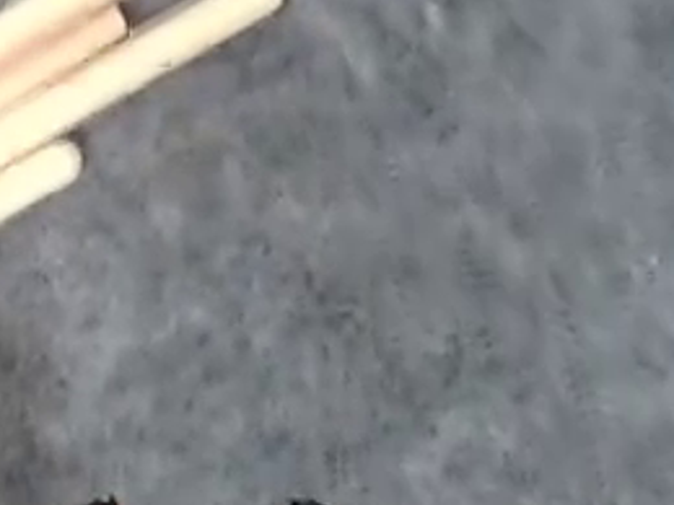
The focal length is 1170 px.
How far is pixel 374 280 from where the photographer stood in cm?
14.9

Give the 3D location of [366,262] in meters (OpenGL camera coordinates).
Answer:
(0.004, -0.001, -0.148)

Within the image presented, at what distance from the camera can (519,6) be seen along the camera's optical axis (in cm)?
14.8

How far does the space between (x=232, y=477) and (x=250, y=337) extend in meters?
0.018

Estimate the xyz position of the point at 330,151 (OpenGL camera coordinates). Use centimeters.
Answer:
(-0.1, 1.2, -14.7)

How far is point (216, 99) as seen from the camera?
0.145m

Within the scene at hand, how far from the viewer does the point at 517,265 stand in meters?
0.150

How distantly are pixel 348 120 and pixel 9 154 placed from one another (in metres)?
0.042

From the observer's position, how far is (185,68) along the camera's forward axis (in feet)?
0.471

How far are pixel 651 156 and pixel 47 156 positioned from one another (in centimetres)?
7.3

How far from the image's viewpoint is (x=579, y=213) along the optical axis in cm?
15.1

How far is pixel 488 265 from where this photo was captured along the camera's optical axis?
0.150 meters

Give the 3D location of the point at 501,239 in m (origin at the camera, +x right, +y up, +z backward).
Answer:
(0.020, 0.001, -0.150)

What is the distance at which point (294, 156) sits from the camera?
146 mm

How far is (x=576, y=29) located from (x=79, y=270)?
66 millimetres

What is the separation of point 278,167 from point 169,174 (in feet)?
0.044

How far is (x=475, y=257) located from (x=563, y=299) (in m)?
0.012

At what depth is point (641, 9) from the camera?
0.149 metres
